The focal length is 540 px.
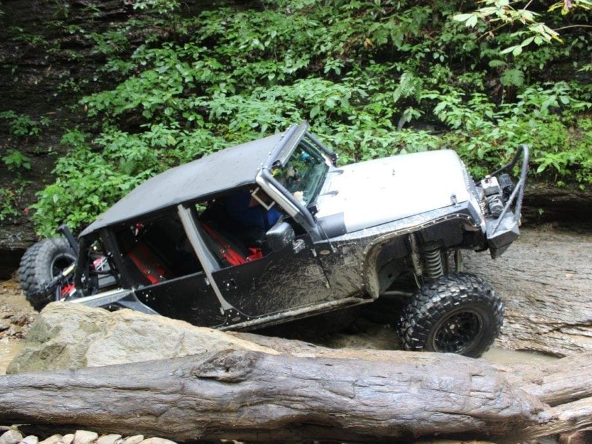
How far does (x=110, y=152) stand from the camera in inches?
301

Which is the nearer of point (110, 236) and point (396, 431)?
point (396, 431)

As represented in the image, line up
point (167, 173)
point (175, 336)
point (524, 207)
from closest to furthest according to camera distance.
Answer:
point (175, 336) → point (167, 173) → point (524, 207)

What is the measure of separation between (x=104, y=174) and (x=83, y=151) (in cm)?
108

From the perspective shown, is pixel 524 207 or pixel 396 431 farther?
pixel 524 207

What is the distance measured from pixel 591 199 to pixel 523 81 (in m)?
2.12

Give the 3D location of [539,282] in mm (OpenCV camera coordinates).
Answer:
(2352, 585, 5205)

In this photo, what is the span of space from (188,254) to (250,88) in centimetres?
438

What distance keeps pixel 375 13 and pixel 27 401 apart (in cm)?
777

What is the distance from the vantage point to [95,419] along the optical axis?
3217 mm

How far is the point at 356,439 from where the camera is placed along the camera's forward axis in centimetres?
322

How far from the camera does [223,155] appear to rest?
16.7 ft

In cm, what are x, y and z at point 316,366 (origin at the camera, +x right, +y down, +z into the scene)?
(12, 88, 332)

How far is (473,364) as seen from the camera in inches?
140

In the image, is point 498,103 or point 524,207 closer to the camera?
point 524,207

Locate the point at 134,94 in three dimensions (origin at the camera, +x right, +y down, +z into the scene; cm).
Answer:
(-241, -191, 819)

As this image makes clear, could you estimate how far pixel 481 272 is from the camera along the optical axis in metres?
5.45

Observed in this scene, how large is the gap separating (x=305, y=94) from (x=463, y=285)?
4.55m

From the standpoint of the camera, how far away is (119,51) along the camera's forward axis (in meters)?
9.38

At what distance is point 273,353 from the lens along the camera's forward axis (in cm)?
392

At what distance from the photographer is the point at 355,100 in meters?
8.00

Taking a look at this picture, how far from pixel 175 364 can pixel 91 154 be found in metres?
5.22

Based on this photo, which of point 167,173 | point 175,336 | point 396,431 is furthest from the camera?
point 167,173
